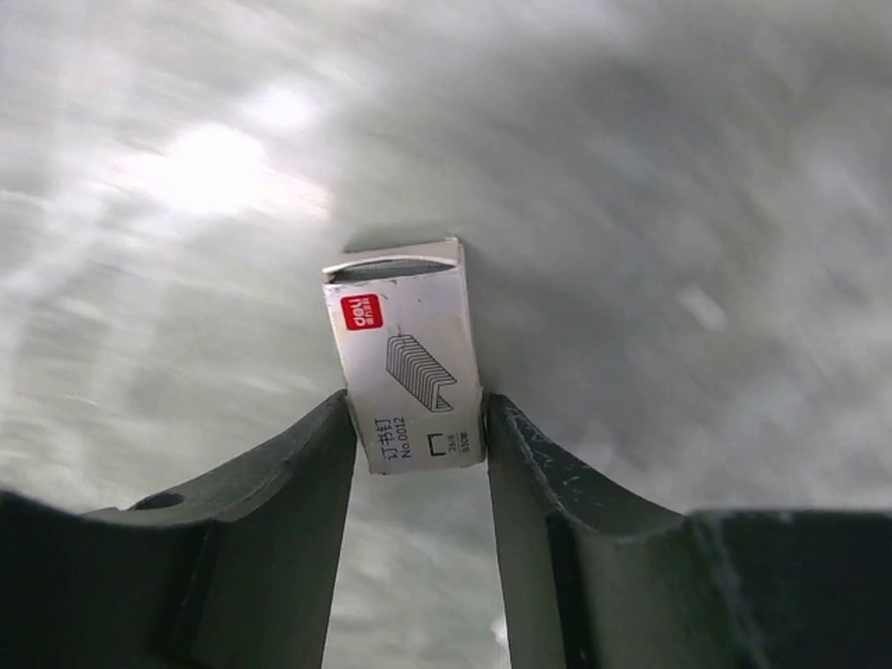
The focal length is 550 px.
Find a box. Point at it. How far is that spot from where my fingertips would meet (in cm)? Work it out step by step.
Where the fingertips would meet: pixel (422, 403), depth: about 14.9 cm
Box: pixel (397, 300), depth: about 12.0 cm
Forward = object depth - fingertip depth = 12.0 - 14.9 = -2.9 cm
Right of the fingertips: about -0.4 cm
Down from the fingertips: about -2.6 cm
Straight-line distance = sqrt(forward^2 + right^2 + down^2) = sqrt((-2.9)^2 + (-0.4)^2 + (-2.6)^2) = 3.9 cm
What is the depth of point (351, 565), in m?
0.19
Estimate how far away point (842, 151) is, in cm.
11.8
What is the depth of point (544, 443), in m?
0.10
